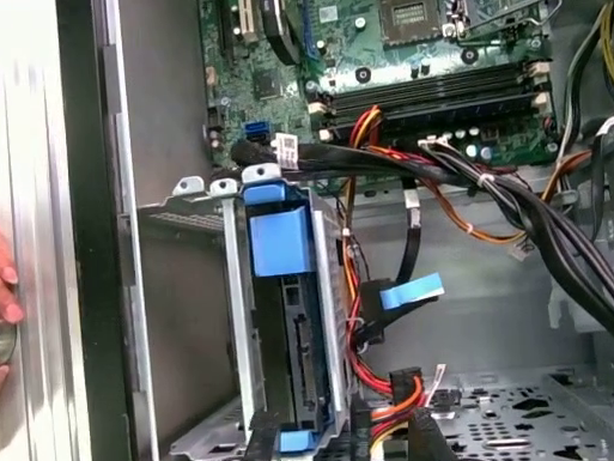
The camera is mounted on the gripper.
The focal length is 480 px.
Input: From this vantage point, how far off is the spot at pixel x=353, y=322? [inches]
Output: about 10.2in
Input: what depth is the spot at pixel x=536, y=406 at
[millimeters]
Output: about 269mm
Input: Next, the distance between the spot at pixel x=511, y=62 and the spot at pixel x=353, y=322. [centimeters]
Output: about 20.7cm
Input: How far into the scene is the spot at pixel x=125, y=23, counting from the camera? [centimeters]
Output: about 26.4cm
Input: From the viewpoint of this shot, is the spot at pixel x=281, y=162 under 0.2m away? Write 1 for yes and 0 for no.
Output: 0
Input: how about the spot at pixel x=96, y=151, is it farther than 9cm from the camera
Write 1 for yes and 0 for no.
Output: 1
